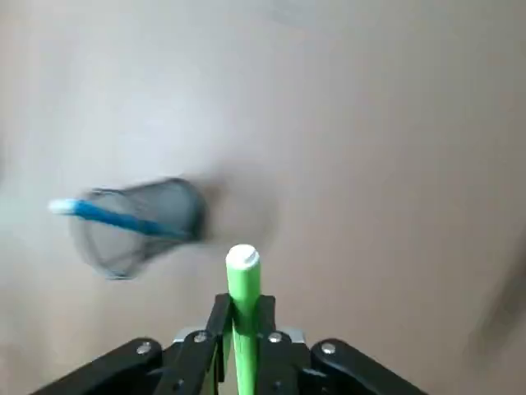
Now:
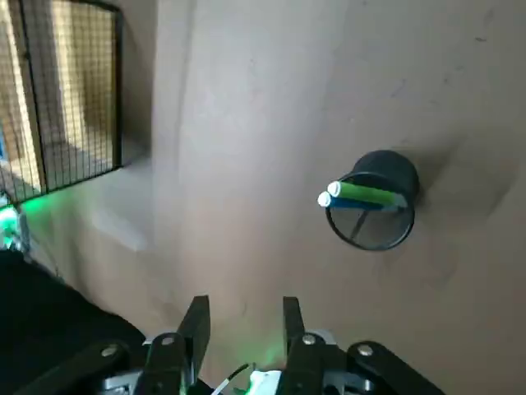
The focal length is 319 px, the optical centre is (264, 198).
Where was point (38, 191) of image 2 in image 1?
out of view
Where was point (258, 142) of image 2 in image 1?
[73, 164]
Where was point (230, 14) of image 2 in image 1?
[43, 33]
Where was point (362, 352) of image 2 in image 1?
on the gripper
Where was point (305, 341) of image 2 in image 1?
on the gripper
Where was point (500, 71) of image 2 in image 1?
[248, 98]
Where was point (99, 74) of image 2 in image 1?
out of view
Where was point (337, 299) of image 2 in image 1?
hidden
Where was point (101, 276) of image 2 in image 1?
out of view
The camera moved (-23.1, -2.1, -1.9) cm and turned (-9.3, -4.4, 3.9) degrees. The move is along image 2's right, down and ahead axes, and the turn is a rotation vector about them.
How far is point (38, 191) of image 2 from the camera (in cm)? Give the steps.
In image 1: out of view, so can't triangulate
Depth: about 53.2 cm
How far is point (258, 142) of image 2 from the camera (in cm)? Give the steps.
In image 1: (73, 164)
Lens distortion: small
Without the rotation = (73, 164) rotated by (9.3, 4.4, -3.9) degrees = (97, 125)
Disparity in x = 97 - 258 = -161 px
Pixels from centre = 97 - 264 = -167 px
Depth = (focal length * move right - pixels from centre * move ahead) / disparity = (319 * (-23.1) - (-167) * (-1.9)) / (-161) = (-7368.9 - 317.3) / (-161) = -7686.2 / (-161) = 47.7 cm
